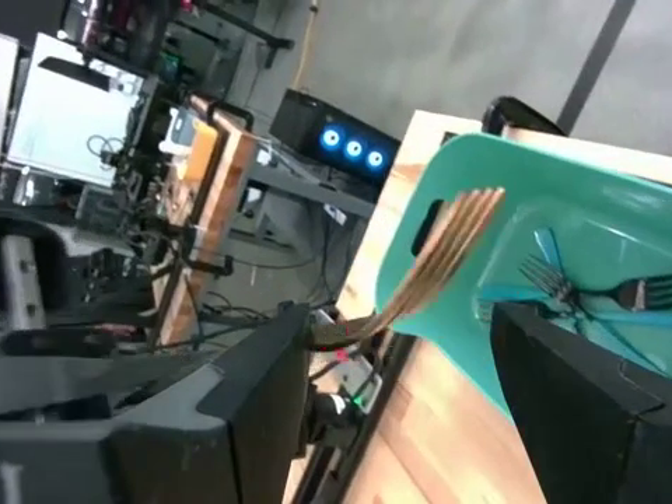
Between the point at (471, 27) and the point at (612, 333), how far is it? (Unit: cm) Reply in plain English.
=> Roughly 191 cm in a straight line.
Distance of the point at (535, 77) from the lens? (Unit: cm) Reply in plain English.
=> Roughly 154 cm.
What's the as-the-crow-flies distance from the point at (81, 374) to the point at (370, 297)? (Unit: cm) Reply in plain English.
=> roughly 48 cm
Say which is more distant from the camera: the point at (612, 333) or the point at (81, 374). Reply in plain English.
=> The farther one is the point at (612, 333).
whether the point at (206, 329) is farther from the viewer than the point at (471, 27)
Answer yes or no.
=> no
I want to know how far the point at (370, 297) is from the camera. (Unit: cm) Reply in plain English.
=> The point at (370, 297) sits about 63 cm away.
